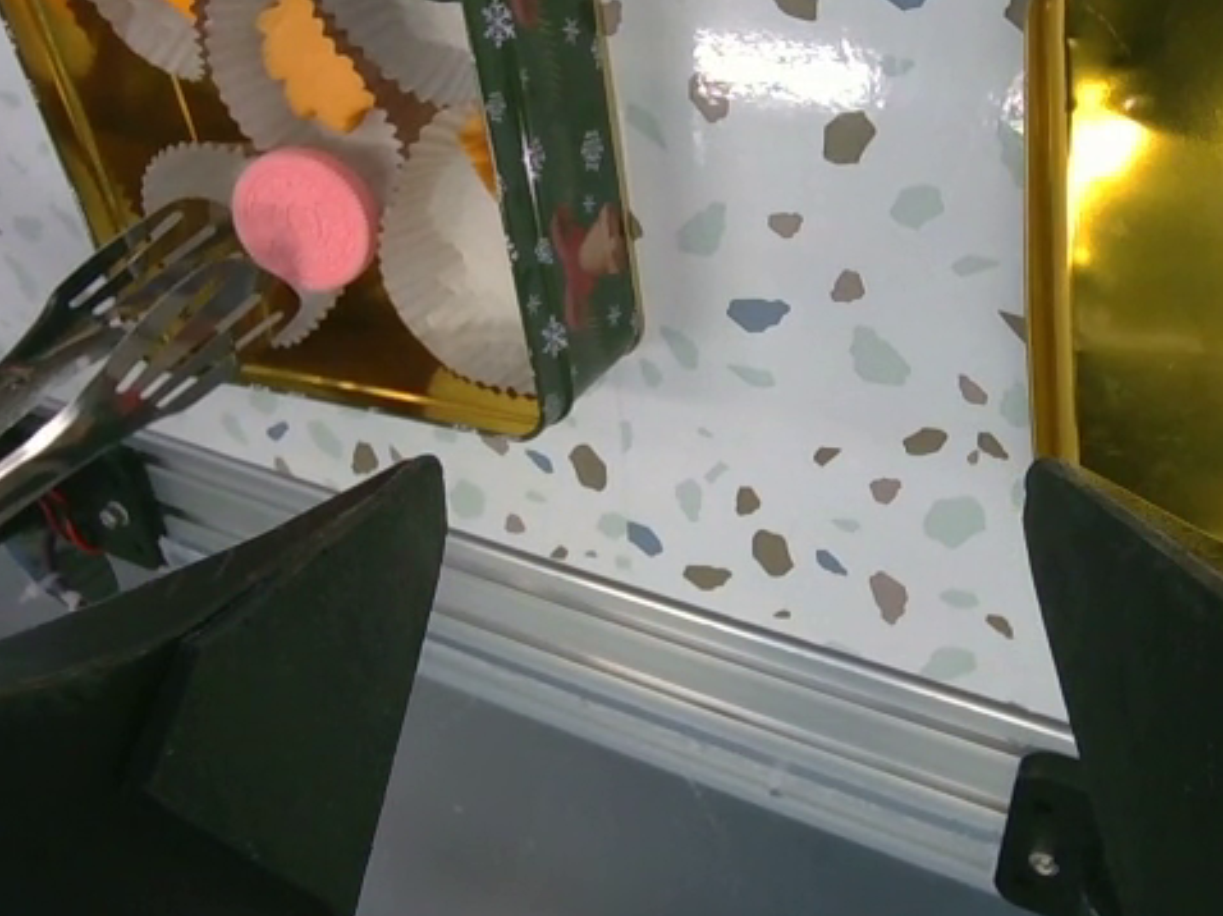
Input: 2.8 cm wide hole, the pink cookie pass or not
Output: no
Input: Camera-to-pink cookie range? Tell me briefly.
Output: It's about 30.5 cm away.
